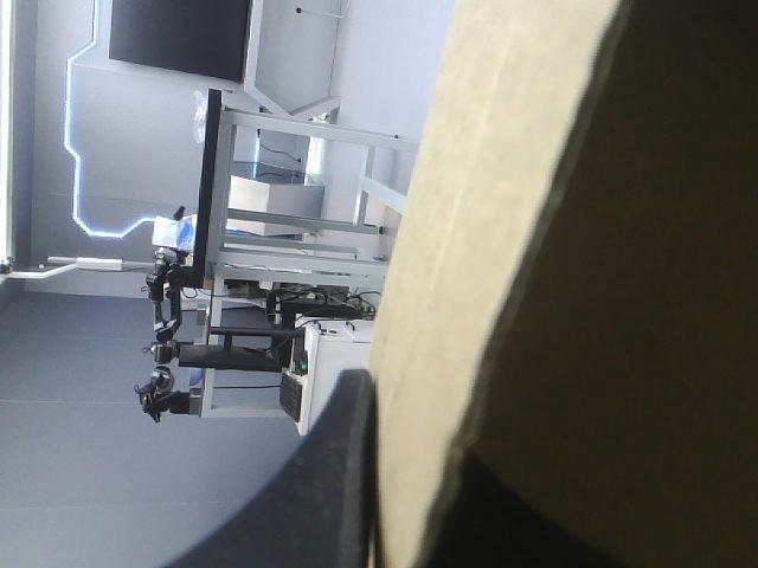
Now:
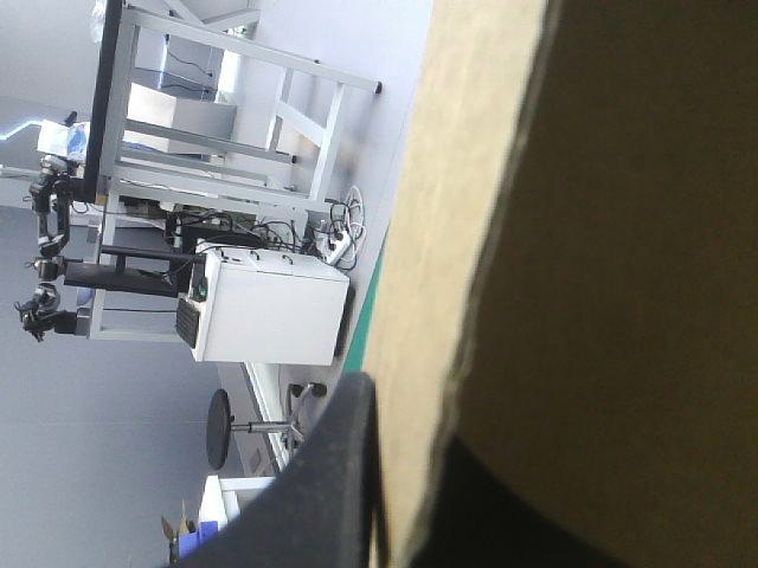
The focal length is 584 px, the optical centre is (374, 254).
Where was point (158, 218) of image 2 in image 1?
[258, 297]
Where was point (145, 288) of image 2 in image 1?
[250, 364]
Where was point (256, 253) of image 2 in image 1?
[351, 324]
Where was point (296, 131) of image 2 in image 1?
[382, 204]
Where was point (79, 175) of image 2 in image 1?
[189, 263]
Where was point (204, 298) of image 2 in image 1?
[305, 372]
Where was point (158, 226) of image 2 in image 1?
[258, 305]
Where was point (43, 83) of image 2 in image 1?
[154, 184]
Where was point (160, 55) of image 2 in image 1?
[254, 147]
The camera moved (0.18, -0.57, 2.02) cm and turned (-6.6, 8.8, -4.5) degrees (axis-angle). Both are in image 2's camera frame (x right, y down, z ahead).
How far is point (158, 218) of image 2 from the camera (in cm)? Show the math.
In image 1: (258, 297)
Lens distortion: small
With the camera's turn undone = (258, 297) rotated by (6.6, -8.8, 4.5) degrees = (161, 217)
Shift in x = 161 - 158 = 3 px, too small to triangulate
Estimated depth ≈ 316.2 cm
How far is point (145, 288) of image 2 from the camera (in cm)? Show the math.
In image 1: (250, 364)
Lens distortion: small
With the camera's turn undone = (250, 364) rotated by (6.6, -8.8, 4.5) degrees = (149, 285)
Shift in x = 149 - 145 = 4 px, too small to triangulate
Estimated depth ≈ 254.3 cm
